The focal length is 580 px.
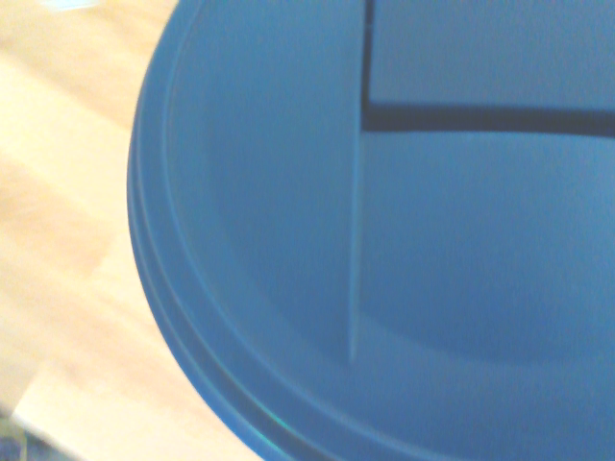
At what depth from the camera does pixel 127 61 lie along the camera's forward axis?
16.35 inches

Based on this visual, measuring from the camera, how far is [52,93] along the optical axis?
16.44 inches

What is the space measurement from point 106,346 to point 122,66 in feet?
0.64

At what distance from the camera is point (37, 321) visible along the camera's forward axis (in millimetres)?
409

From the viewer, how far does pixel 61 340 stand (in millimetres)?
407

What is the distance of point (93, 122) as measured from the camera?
414 mm

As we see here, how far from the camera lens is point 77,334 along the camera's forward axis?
40.6cm

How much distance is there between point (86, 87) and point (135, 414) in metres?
0.23

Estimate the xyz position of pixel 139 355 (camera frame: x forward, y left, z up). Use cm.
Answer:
(40.3, 11.6, -9.0)

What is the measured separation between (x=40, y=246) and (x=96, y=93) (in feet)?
0.38

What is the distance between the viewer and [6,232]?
414 mm

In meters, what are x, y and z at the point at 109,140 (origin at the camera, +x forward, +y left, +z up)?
(0.413, 0.141, 0.060)

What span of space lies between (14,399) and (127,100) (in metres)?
0.22

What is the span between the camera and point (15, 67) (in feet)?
1.38

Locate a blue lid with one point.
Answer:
[384,250]
